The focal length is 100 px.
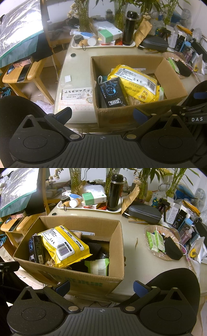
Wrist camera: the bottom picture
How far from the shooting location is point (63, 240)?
202 millimetres

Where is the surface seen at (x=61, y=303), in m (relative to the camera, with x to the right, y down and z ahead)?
(-0.029, 0.033, 0.059)

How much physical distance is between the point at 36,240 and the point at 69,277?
125 millimetres

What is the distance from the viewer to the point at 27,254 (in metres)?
0.215

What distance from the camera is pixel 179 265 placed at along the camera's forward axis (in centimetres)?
38.2

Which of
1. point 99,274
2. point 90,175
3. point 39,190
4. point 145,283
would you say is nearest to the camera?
point 99,274

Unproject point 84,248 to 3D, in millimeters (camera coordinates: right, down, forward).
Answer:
(-40, -23, 218)

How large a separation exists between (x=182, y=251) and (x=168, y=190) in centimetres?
48.9

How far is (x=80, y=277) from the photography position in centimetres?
17.2

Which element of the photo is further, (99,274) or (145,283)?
(145,283)

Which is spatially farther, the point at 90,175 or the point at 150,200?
the point at 90,175

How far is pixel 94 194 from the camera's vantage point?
1.607ft

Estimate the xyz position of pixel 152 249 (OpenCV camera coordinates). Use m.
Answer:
(0.232, -0.039, 0.399)

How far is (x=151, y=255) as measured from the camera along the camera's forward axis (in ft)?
1.332

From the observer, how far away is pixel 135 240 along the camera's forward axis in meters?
0.446

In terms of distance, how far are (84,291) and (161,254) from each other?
37.4 centimetres

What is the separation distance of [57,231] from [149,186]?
3.779 ft

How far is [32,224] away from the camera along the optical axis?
59.9cm

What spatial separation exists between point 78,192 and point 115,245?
1.739 feet

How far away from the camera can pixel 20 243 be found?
187 millimetres

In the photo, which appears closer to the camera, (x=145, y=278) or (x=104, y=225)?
(x=104, y=225)

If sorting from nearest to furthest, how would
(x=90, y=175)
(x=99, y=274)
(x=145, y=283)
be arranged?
(x=99, y=274)
(x=145, y=283)
(x=90, y=175)

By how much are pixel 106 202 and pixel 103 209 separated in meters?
0.068
